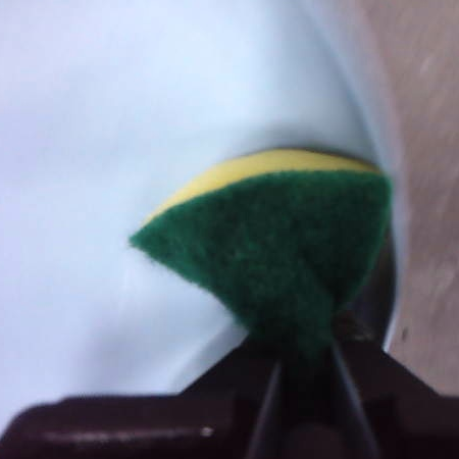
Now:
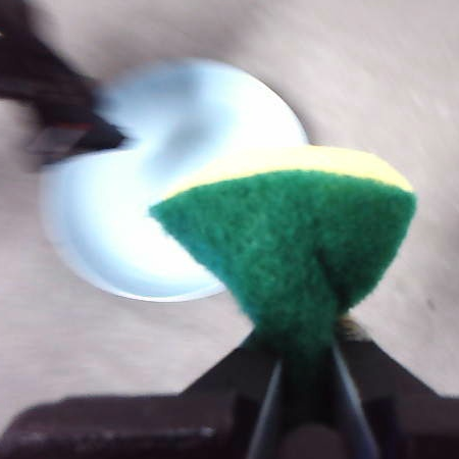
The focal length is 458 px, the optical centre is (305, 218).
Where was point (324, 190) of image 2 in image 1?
moved
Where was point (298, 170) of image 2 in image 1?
moved
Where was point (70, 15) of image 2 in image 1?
out of view
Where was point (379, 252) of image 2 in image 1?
on the gripper
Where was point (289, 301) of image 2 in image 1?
moved
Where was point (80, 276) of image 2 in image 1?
out of view
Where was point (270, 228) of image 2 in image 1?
moved
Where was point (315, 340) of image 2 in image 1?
on the gripper
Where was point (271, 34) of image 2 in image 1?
out of view
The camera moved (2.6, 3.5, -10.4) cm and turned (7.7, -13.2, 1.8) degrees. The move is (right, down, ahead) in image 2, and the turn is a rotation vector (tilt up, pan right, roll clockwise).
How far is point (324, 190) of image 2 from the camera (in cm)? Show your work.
Match in image 1: it moved, so can't triangulate
Depth ≈ 9.5 cm
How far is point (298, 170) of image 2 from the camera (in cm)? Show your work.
Match in image 1: it moved, so can't triangulate
Depth ≈ 9.8 cm
